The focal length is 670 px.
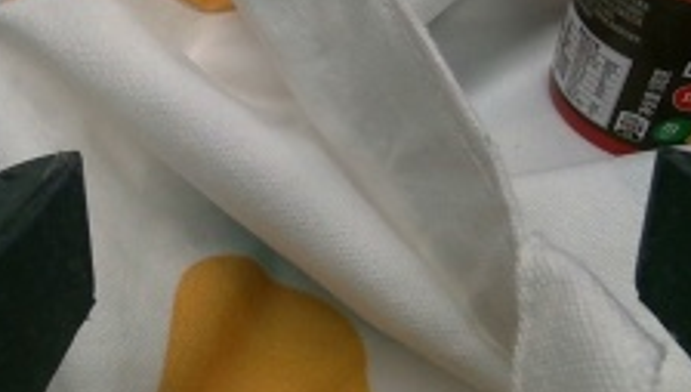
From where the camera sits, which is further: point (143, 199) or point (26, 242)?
point (143, 199)

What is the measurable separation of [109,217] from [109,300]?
2.3 centimetres

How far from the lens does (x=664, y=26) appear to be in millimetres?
171

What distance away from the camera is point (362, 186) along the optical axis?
0.14 metres

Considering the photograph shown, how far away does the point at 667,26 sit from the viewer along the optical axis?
170mm

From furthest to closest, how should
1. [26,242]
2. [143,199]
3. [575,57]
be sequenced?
[575,57], [143,199], [26,242]

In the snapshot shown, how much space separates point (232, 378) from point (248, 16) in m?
0.08

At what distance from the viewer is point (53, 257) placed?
0.08 m

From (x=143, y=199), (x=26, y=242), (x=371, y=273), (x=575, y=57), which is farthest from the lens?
(x=575, y=57)

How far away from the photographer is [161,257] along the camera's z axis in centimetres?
14.2

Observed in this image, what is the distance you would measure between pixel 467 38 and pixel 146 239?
0.15 meters

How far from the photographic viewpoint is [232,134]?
0.14 m

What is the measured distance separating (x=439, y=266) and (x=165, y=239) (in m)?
0.06

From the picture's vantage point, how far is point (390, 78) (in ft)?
0.43

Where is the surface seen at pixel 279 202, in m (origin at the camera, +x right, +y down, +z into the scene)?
(-0.014, 0.001, 0.136)

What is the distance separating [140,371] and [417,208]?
0.06 metres

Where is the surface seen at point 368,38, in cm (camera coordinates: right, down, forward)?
(0.4, -3.2, 13.3)

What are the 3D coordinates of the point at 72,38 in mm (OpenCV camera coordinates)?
(-61, -35, 144)

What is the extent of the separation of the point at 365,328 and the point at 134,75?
7.8 cm

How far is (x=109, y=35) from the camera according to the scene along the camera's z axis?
0.14m

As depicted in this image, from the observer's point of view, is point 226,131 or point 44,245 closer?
point 44,245

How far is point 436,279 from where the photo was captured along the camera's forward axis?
13.3 centimetres
